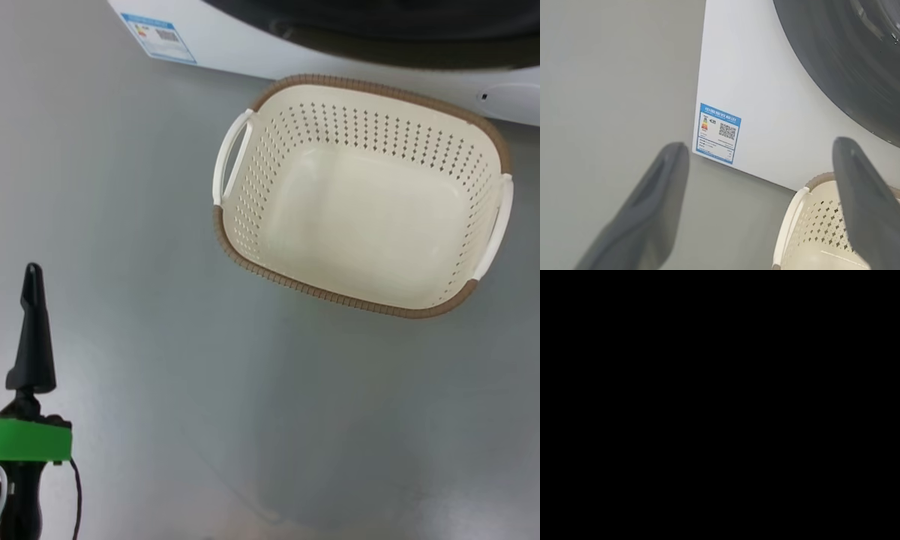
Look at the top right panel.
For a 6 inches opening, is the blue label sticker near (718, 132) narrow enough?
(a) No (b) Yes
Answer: (b) Yes
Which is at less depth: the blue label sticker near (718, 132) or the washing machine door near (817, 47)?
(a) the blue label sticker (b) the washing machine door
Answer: (b) the washing machine door
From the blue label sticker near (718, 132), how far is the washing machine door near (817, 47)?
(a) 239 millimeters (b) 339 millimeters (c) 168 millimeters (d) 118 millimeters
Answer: (a) 239 millimeters
